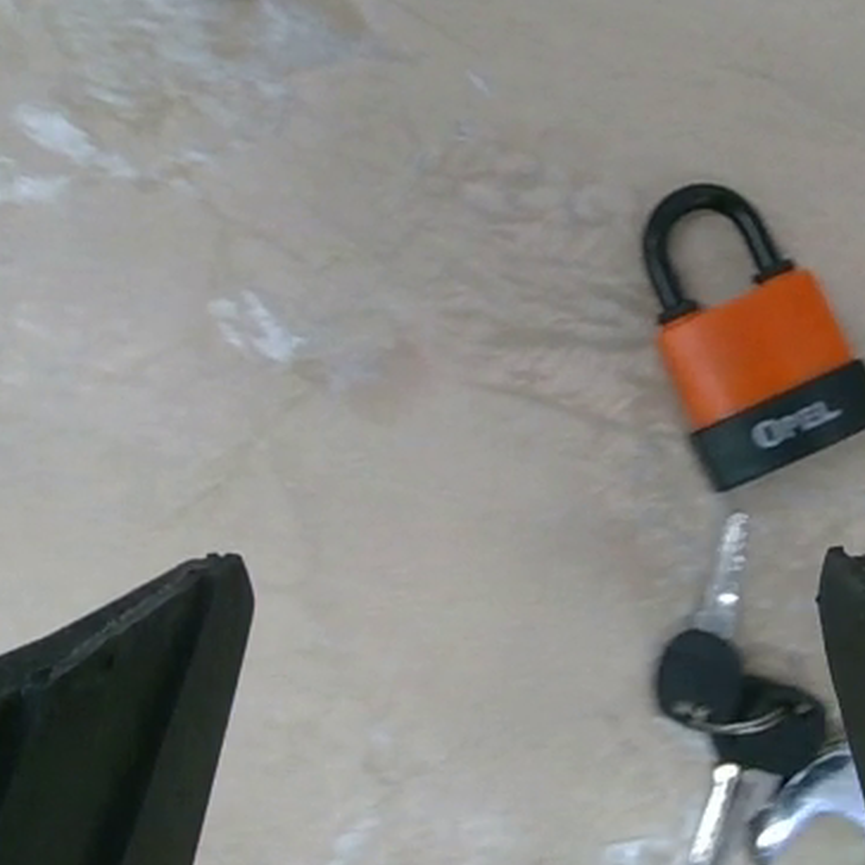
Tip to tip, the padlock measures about 2.9 inches.
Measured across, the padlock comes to 1.6 inches.
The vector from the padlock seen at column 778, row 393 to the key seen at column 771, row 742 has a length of 3.5 inches.
